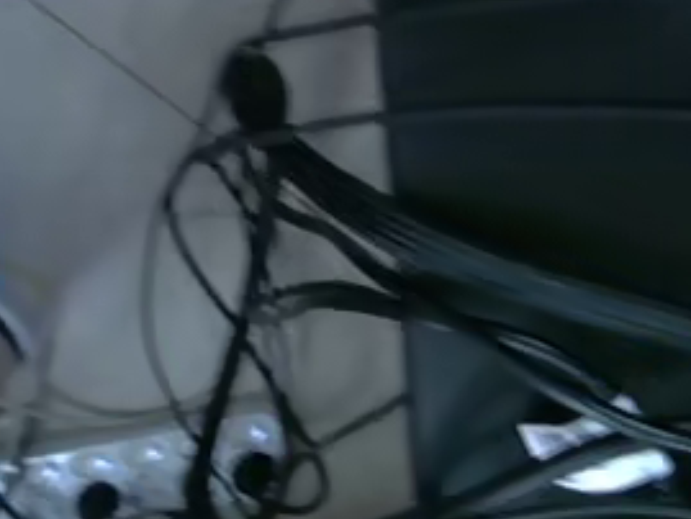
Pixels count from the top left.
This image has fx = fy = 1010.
Distance of point (527, 245) relative to point (296, 394)? [mm]
=> Close to 546 mm.
Is point (175, 214) at less than 500 mm from the camera? Return a boolean.
=> False
which one closer to camera, point (296, 394) or point (414, 14)?
=> Point (414, 14) is nearer the lens.
